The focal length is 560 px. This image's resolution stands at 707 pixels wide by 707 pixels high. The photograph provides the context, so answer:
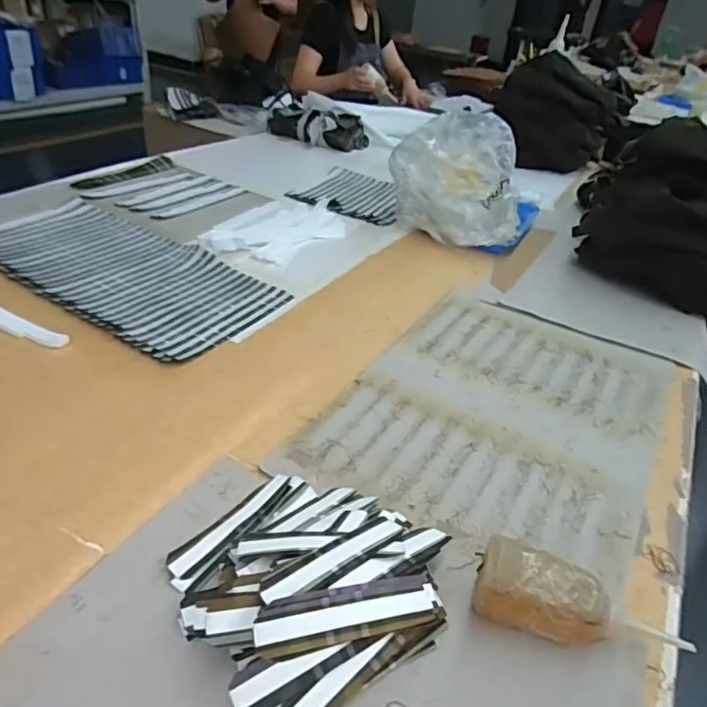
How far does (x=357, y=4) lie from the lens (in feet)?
6.462

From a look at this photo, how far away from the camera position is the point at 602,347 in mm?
847

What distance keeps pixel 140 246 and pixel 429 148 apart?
54.4cm

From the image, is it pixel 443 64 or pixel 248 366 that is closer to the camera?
pixel 248 366

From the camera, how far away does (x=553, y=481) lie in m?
0.610

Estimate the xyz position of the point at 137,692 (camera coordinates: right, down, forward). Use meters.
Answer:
(-0.157, 0.246, 0.404)

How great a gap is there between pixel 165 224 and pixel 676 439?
35.39 inches

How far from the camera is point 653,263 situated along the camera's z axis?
0.981 meters

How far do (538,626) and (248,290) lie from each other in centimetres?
64.4

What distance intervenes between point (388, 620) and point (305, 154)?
1.313 metres

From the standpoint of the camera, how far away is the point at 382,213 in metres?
1.190

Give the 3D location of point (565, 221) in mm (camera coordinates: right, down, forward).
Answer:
(487, -303, 1288)

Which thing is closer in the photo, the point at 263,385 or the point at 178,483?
the point at 178,483

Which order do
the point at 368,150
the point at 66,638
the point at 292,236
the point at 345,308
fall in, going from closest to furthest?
1. the point at 66,638
2. the point at 345,308
3. the point at 292,236
4. the point at 368,150

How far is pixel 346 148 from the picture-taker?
1.550 metres

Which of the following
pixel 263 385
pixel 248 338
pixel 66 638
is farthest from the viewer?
pixel 248 338

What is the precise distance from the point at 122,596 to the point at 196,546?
0.070 m

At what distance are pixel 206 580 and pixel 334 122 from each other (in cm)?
134.5

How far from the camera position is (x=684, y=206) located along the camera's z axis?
897mm

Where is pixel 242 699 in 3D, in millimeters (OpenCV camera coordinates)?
(-76, 238, 381)

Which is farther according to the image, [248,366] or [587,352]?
[587,352]

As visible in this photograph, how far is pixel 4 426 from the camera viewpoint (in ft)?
1.968

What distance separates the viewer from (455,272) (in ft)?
3.332
